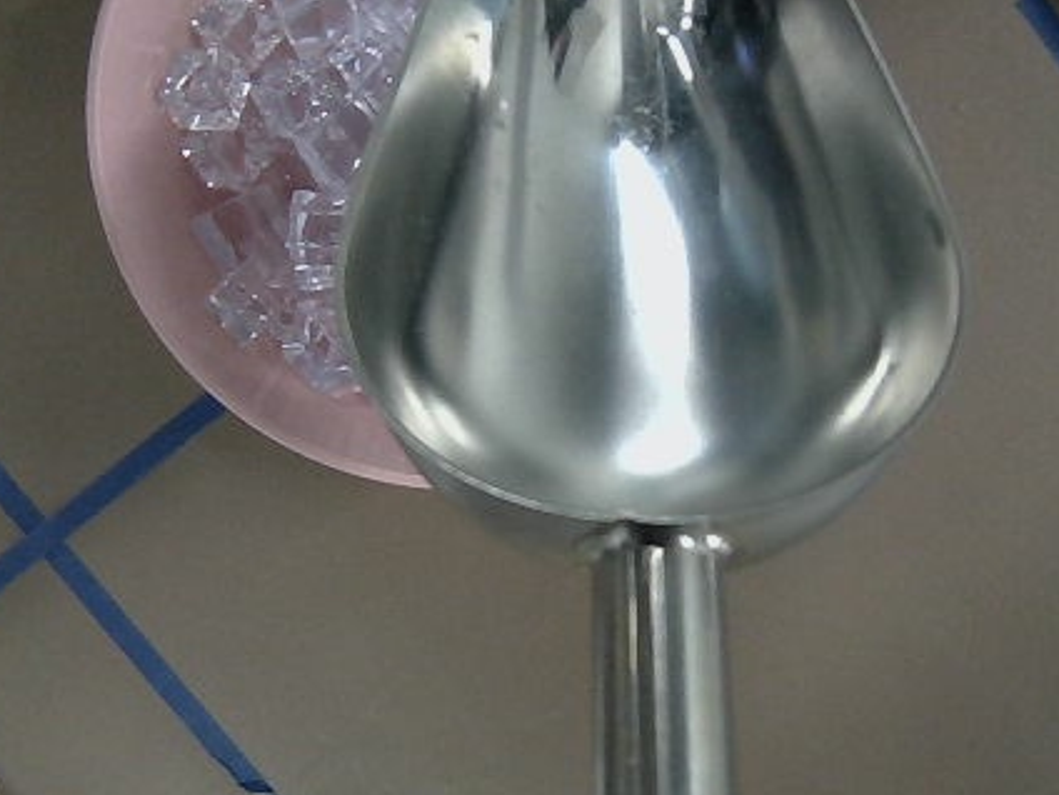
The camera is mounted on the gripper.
If I pad the canvas so the ice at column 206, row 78 ends up centred, which side needs no padding, right or left?
right

Is the ice most distant from the right or left edge of the photo?
right

